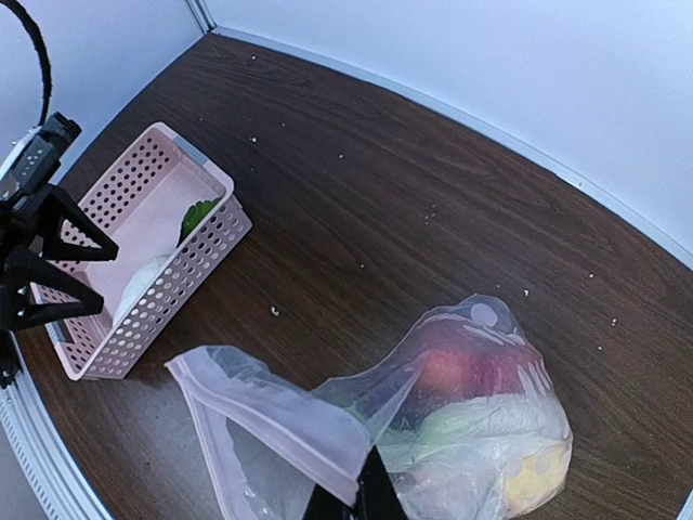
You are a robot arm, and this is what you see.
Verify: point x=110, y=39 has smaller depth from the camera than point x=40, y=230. no
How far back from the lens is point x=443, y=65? 430 mm
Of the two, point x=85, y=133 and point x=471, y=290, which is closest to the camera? point x=471, y=290
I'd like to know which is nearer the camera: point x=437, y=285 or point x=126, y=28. point x=437, y=285
